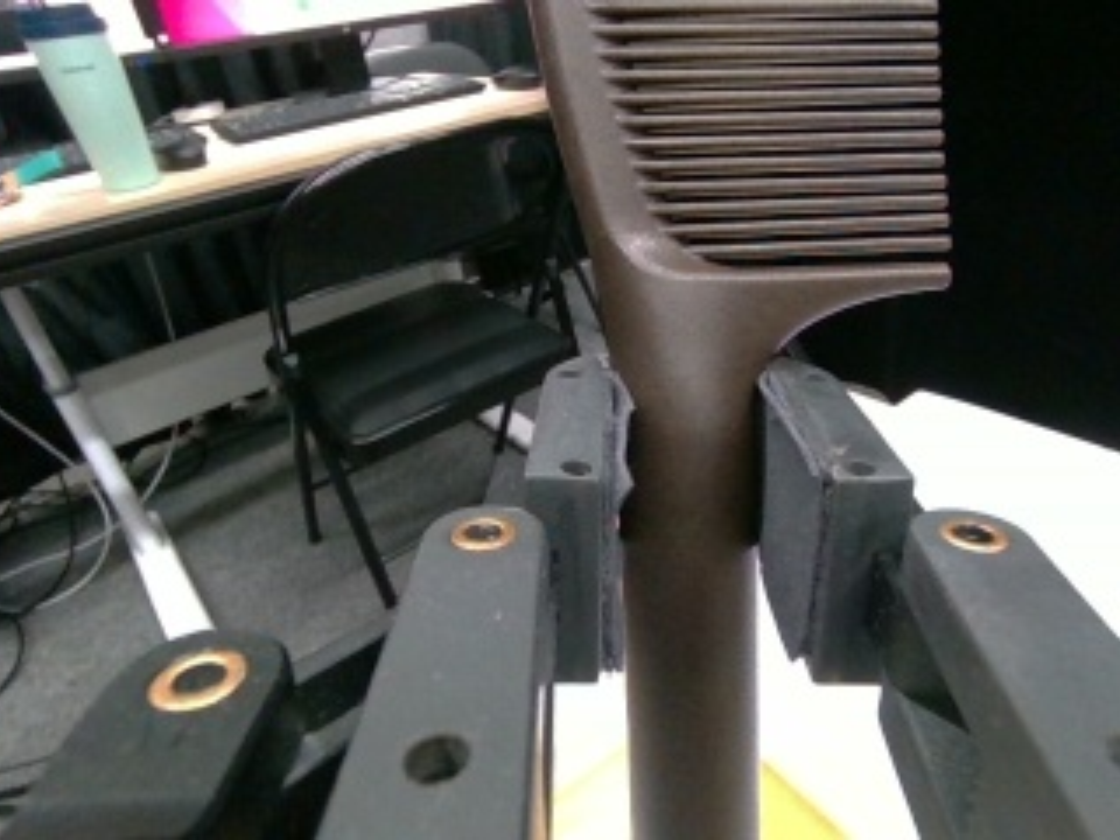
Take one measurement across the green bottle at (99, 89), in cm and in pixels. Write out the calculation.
Real size ≈ 8.2 cm
Edge pixels: (59, 110), (125, 77)
Apparent size = √((125 - 59)² + (110 - 77)²) = 74 px
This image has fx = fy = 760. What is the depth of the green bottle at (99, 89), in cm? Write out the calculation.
Distance from the camera = focal length × real size / apparent size = 760 × 8.2 / 74 = 84.2 cm
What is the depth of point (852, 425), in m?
0.090
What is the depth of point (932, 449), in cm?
48.6
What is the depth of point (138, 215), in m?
0.801
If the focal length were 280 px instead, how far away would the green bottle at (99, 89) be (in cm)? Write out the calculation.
Distance from the camera = focal length × real size / apparent size = 280 × 8.2 / 74 = 31.0 cm
